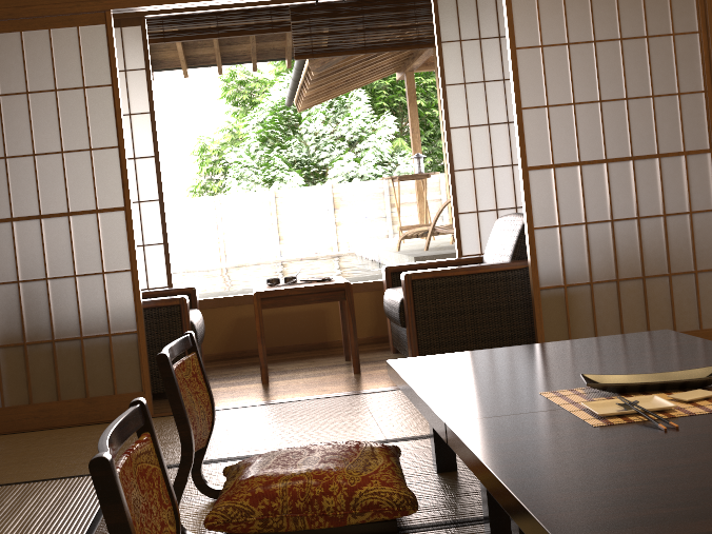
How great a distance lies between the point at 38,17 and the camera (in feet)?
14.1

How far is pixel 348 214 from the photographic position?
12292 mm

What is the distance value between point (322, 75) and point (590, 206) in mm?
2688

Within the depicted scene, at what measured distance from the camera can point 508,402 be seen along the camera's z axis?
2385mm

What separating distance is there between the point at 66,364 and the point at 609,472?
242 inches

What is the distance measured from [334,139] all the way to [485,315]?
40.7 feet

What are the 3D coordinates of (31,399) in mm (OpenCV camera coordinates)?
(-1540, 629, 4391)

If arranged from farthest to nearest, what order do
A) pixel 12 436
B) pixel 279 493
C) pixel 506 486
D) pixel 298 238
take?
pixel 298 238
pixel 12 436
pixel 279 493
pixel 506 486

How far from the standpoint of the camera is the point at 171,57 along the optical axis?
7.53 meters

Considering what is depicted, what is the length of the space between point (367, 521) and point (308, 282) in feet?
9.12

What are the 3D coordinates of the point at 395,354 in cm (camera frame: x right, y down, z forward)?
(23, 52, 563)

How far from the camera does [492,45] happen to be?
36.2ft

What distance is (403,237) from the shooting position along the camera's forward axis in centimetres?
834

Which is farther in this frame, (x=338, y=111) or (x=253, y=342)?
(x=338, y=111)

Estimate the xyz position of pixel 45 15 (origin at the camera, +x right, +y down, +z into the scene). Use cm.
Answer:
(-146, -118, 429)

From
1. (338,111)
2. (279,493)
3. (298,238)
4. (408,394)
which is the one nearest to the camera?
(279,493)

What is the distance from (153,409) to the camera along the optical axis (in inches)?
176

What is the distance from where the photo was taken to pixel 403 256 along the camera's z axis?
25.4ft

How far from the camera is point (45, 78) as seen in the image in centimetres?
784

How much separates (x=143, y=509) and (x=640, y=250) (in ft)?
11.5

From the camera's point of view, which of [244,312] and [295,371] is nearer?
[295,371]

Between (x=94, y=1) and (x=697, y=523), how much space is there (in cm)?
373
